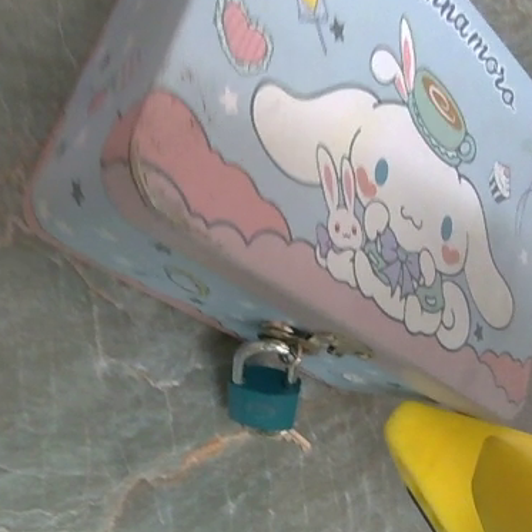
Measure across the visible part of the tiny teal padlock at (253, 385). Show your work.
True size ~ 2.5 cm
Opposite edges: (228, 385), (300, 385)
Size in pixels = 300 - 228 = 72 px
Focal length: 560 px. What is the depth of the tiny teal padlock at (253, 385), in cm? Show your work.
Distance = focal length * true size / size in pixels = 560 * 2.5 / 72 = 19.4 cm
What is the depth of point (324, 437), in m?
0.243
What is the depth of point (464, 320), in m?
0.177
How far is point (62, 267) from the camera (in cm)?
18.0
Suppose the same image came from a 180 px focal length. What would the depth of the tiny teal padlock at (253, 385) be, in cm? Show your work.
Distance = focal length * true size / size in pixels = 180 * 2.5 / 72 = 6.2 cm
